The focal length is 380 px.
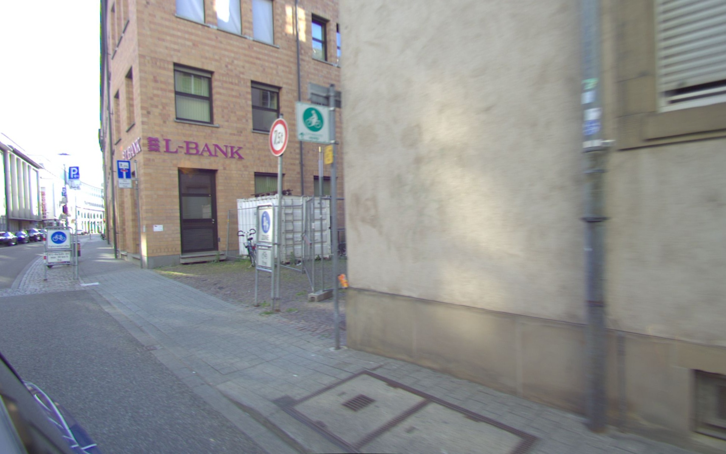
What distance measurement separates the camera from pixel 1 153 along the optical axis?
4714cm

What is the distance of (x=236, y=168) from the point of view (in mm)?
15297

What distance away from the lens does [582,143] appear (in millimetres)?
2586

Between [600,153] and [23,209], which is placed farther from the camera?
[23,209]

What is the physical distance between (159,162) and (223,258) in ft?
13.5

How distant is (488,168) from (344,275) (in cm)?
752

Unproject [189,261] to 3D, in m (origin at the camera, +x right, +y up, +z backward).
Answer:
(-6.26, -1.30, -14.07)

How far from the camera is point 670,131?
2210 millimetres

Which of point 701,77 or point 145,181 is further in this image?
point 145,181

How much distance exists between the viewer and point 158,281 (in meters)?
11.1

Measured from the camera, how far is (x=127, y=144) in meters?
15.3

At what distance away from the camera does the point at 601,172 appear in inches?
96.8

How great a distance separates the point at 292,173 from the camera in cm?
1696

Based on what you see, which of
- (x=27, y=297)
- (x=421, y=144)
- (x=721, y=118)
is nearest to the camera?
(x=721, y=118)

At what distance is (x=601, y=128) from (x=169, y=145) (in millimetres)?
14196

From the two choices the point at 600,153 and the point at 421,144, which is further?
the point at 421,144

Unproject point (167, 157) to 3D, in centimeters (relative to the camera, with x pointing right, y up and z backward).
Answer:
(-686, 241, -1362)

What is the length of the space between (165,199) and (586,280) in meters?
13.9

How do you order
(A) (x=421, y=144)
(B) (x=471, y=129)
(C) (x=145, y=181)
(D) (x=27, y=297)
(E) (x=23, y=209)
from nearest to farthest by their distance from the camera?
(B) (x=471, y=129), (A) (x=421, y=144), (D) (x=27, y=297), (C) (x=145, y=181), (E) (x=23, y=209)

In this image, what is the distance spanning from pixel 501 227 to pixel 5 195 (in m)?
64.4

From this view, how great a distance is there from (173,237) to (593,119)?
45.8 feet

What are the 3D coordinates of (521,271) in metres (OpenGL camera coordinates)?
(1.28, -0.35, -2.93)

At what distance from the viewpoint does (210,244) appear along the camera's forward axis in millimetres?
14948
